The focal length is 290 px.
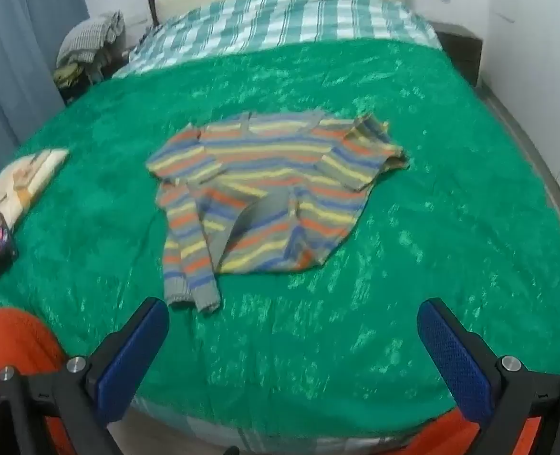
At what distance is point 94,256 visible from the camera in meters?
0.428

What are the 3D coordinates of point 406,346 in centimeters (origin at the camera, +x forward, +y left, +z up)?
(27.2, -13.1, -12.7)

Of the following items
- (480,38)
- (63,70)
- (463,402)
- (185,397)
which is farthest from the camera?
(63,70)

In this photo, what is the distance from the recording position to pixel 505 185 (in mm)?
361

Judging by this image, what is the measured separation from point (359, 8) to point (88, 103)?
4.476 ft

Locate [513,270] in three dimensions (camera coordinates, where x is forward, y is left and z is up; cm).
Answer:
(29.0, -30.0, -6.0)

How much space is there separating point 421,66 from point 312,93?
378mm

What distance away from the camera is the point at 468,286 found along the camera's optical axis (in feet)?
0.979

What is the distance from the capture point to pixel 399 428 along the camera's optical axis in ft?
0.753

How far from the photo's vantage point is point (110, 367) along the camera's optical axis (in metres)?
0.069

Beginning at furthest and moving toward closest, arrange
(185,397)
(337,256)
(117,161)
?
1. (117,161)
2. (337,256)
3. (185,397)

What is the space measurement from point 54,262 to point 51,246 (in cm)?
5.3

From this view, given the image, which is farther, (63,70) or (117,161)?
(63,70)

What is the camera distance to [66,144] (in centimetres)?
77.2

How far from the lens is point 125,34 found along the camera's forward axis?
1739 mm

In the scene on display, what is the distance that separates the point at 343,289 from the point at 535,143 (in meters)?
1.513

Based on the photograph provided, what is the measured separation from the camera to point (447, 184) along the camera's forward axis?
386 millimetres

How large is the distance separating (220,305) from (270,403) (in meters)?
0.125

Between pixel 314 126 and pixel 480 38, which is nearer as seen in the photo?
pixel 314 126

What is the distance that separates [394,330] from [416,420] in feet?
0.342

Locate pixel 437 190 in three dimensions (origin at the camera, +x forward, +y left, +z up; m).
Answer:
(0.383, -0.228, 0.052)

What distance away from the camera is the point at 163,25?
1489 mm
